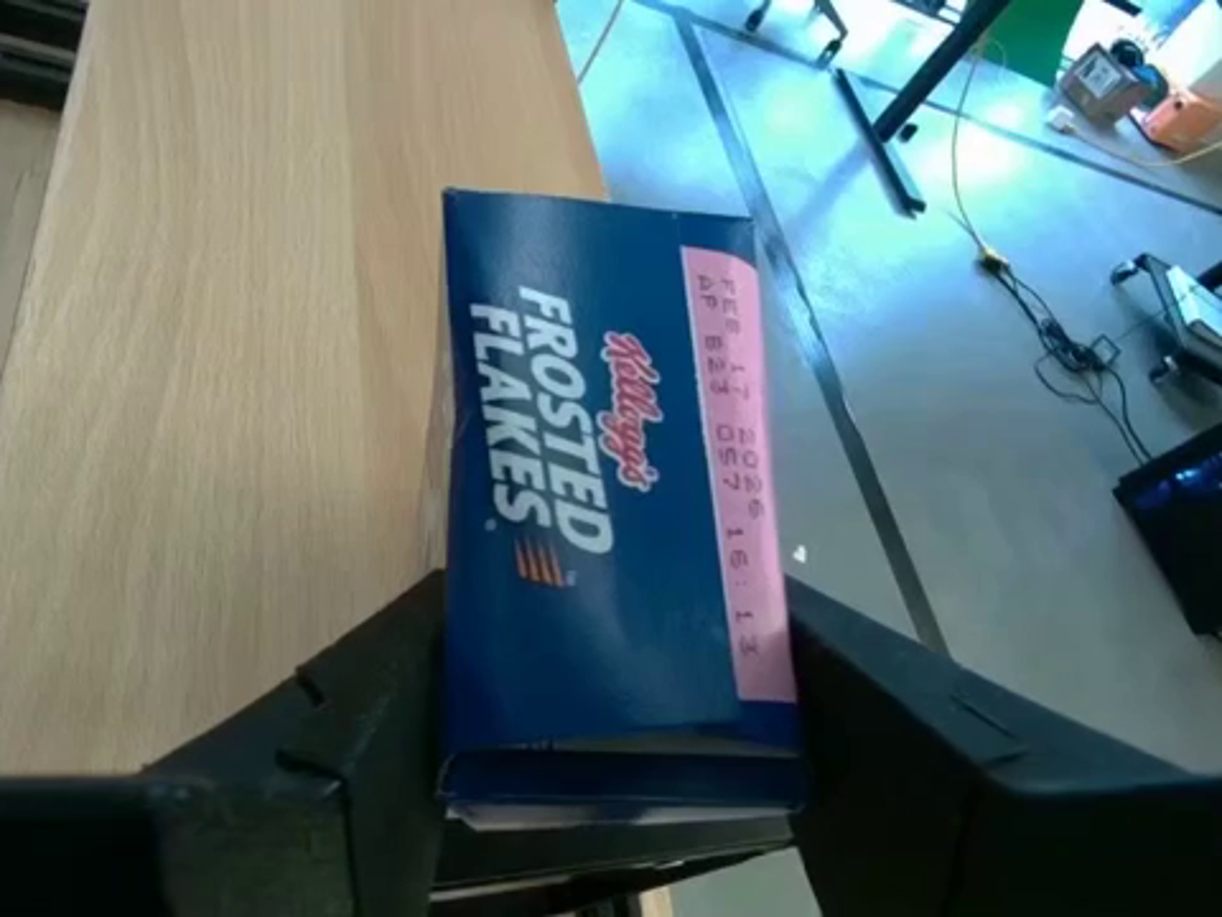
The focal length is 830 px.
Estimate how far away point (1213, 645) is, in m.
2.148
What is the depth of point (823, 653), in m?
0.081
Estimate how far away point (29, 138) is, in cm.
42.7
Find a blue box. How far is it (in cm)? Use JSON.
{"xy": [609, 551], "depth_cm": 8.4}
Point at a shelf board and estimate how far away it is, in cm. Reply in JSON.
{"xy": [192, 383], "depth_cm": 22.0}
